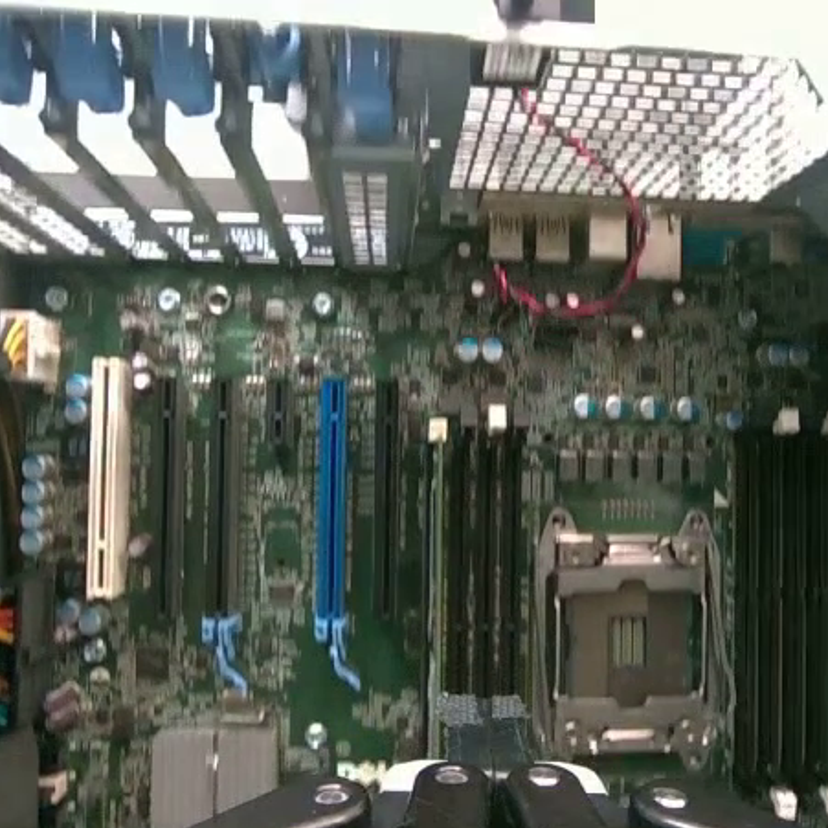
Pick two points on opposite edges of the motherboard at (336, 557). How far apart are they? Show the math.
True span ≈ 26.4 cm
Edges: (53, 571), (735, 539)
Span in pixels = √((735 - 53)² + (571 - 539)²) = 683 px
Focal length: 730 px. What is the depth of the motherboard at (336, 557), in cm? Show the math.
Depth = focal length · true span / span in pixels = 730 · 26.4 / 683 = 28.2 cm
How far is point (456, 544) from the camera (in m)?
0.278
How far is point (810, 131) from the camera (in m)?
0.202
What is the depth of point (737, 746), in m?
0.286
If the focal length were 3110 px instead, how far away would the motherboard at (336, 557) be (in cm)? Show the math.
Depth = focal length · true span / span in pixels = 3110 · 26.4 / 683 = 120.2 cm
